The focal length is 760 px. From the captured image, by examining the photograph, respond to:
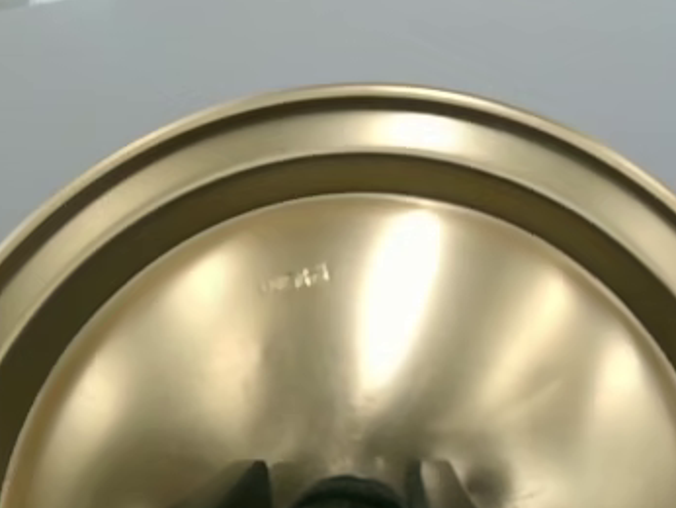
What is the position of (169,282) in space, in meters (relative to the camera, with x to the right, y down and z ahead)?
(-0.032, 0.006, 0.151)

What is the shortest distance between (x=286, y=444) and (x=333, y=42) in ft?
1.276

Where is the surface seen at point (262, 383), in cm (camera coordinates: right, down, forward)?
(-1.4, 2.4, 14.4)

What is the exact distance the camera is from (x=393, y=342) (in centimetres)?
14.2

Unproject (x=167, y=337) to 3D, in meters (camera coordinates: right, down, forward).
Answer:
(-0.032, 0.016, 0.148)

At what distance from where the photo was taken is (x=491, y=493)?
134 mm

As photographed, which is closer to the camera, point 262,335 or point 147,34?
point 262,335

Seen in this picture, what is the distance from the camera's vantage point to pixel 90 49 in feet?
1.721

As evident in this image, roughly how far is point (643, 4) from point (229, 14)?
0.846ft

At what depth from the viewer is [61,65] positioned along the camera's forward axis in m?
0.530

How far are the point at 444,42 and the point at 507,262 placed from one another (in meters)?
0.362

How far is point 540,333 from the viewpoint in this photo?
5.44 inches

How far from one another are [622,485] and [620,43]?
0.383 metres

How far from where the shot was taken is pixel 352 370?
0.142 m

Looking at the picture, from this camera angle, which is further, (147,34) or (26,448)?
(147,34)

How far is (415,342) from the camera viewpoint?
14.1 centimetres

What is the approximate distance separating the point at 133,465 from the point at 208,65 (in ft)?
1.314

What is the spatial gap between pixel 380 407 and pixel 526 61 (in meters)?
0.374

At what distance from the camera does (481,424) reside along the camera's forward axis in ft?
0.449

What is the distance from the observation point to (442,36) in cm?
47.7

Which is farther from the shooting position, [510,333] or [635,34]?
[635,34]
